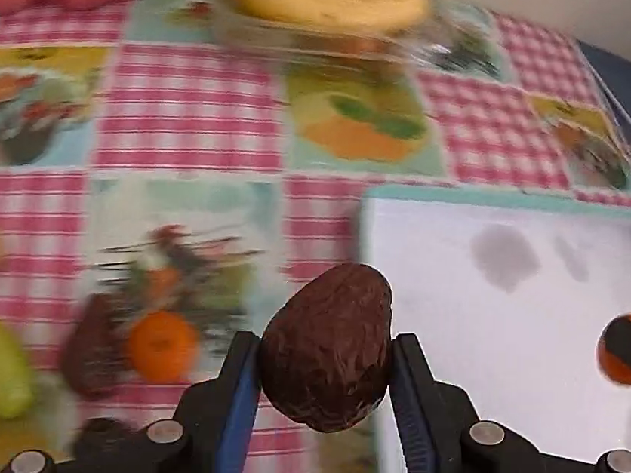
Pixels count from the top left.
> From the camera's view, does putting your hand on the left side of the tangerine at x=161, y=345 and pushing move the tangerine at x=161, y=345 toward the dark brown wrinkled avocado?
yes
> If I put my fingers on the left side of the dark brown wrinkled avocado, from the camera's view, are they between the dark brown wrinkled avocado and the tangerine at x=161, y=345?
yes
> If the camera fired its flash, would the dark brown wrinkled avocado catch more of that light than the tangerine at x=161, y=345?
yes
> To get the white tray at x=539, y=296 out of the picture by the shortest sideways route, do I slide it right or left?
right
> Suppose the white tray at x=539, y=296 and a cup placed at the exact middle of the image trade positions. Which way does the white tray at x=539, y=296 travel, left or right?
left
